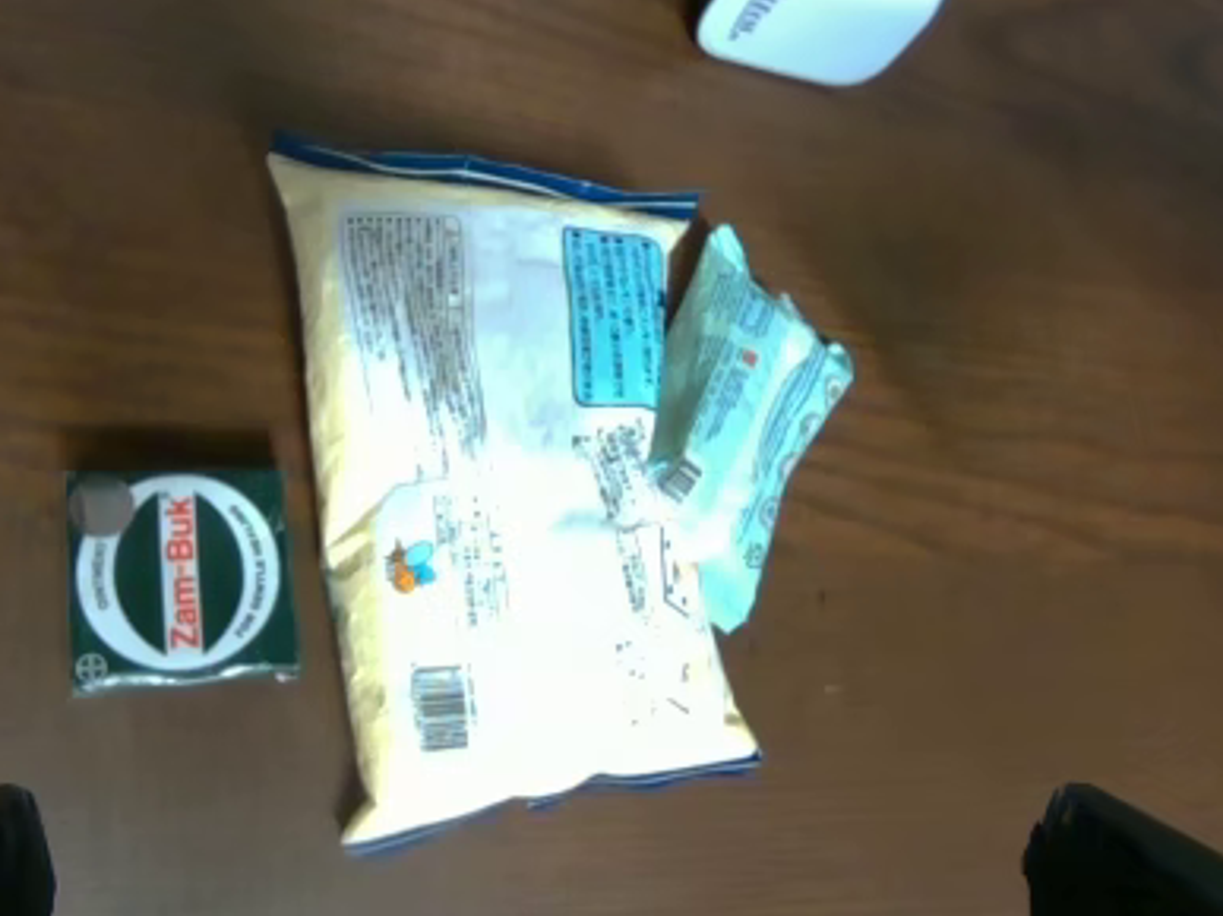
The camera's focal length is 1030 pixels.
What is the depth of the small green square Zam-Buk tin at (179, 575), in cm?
27.8
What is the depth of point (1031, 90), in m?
0.482
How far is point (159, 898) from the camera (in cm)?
29.9
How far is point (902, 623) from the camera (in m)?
0.406
